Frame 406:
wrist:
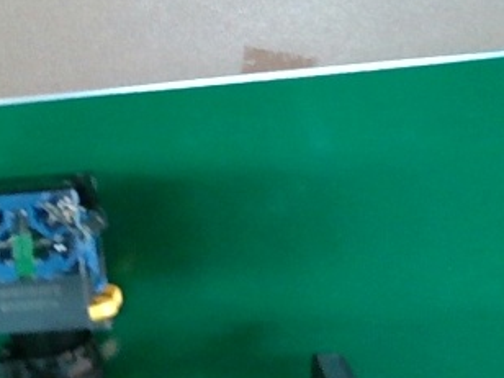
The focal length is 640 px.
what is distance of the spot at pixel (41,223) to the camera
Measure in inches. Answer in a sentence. The z-distance from the camera to the spot at pixel (41,223) is 7 in.
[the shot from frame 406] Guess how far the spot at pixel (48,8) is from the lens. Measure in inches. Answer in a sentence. The spot at pixel (48,8) appears at a camera distance of 10 in.
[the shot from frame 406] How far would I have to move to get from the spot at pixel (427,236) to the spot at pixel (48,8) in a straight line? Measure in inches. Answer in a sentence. The segment joining the spot at pixel (427,236) and the spot at pixel (48,8) has a length of 7 in.
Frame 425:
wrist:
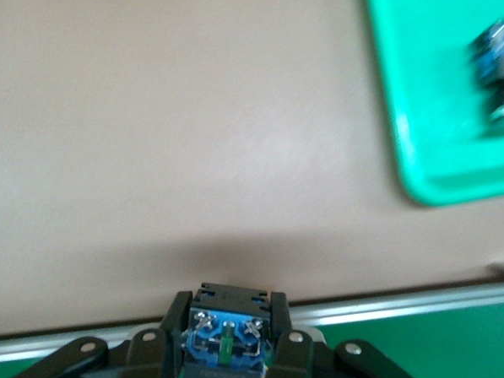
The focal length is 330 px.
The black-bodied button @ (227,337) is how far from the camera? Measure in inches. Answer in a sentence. Relative to the camera, the black-bodied button @ (227,337) sits at a depth of 5 in.
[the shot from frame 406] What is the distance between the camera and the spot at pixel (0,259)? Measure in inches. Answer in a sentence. As far as I can tell, the spot at pixel (0,259) is 7 in from the camera.
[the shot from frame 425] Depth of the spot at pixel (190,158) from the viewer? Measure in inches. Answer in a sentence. Seen from the camera, the spot at pixel (190,158) lies at a depth of 11 in.
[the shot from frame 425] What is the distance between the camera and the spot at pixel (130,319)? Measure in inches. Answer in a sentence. Measured from the camera, the spot at pixel (130,319) is 10 in away.
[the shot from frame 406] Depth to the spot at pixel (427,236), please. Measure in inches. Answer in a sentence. The distance from the camera to the spot at pixel (427,236) comes out to 8 in.
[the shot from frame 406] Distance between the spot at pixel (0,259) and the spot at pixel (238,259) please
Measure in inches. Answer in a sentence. The direct distance between the spot at pixel (0,259) and the spot at pixel (238,259) works out to 3 in.
